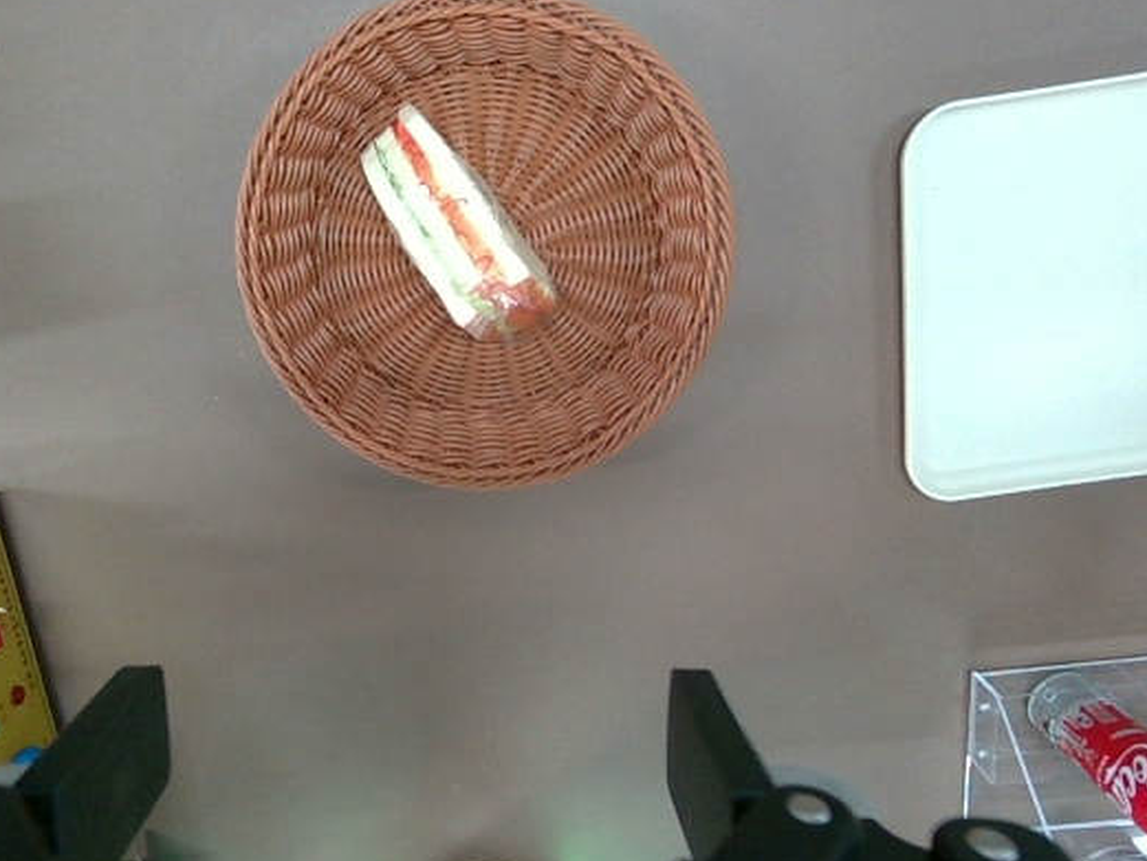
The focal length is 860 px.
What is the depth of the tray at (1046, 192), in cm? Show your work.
True size ≈ 26.7 cm
Opposite edges: (1044, 89), (1044, 487)
Apparent size = 487 − 89 = 398 px
Depth = focal length × true size ÷ apparent size = 860 × 26.7 ÷ 398 = 57.7 cm
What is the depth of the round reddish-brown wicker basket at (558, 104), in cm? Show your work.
True size ≈ 29.1 cm
Opposite edges: (309, 412), (661, 60)
Apparent size = √((661 − 309)² + (412 − 60)²) = 498 px
Depth = focal length × true size ÷ apparent size = 860 × 29.1 ÷ 498 = 50.3 cm
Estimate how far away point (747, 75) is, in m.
0.526
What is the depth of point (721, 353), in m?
0.575
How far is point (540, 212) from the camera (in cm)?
52.9
